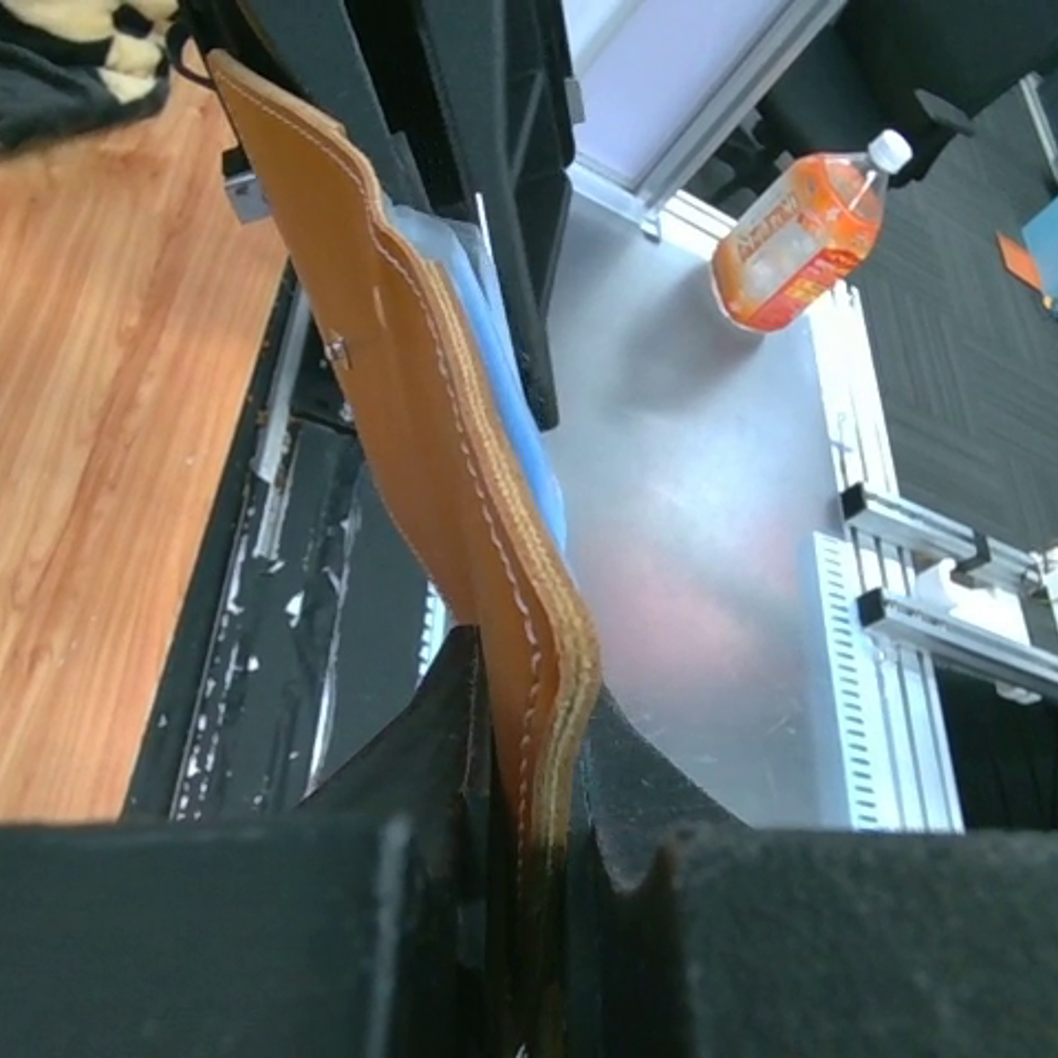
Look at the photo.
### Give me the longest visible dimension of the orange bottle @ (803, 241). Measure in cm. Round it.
Around 21 cm

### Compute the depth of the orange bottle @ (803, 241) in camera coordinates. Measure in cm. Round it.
Around 82 cm

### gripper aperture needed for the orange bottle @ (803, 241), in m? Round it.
Around 0.10 m

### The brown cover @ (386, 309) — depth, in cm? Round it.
Around 12 cm

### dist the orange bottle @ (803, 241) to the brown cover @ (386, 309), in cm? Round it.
Around 78 cm

